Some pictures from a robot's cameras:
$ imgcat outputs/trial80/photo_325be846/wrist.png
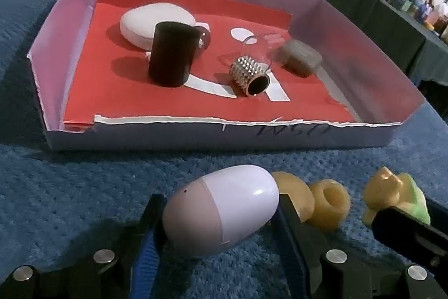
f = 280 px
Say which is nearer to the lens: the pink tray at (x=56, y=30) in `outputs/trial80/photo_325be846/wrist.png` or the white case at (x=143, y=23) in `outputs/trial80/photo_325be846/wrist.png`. That would be the pink tray.
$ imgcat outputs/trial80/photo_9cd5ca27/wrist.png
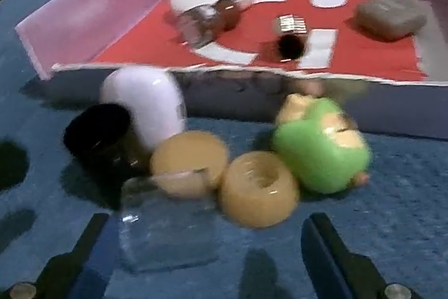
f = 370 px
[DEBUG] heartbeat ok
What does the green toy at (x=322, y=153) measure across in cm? Around 3.5 cm, I'd say.
